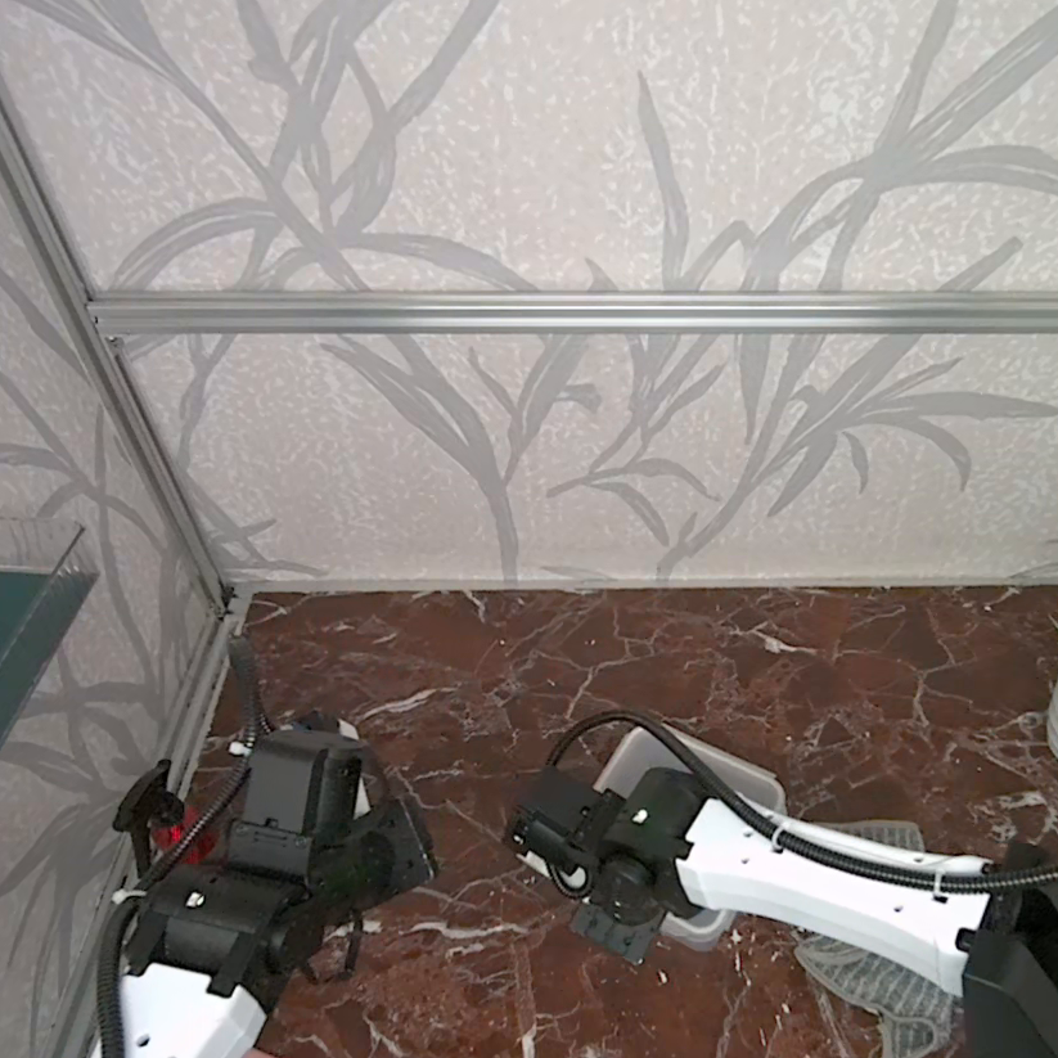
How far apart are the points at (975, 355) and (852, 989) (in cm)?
67.7
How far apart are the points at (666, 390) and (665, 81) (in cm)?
30.7
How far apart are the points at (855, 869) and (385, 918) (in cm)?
56.9
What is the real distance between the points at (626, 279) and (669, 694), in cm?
45.9
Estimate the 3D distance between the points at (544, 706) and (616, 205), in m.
0.537
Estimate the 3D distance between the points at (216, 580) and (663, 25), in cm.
83.9
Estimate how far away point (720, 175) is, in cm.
88.2
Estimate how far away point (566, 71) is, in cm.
81.5
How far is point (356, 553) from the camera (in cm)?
123.8
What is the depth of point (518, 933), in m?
0.932
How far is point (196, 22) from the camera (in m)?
0.782
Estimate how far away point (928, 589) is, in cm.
122.5
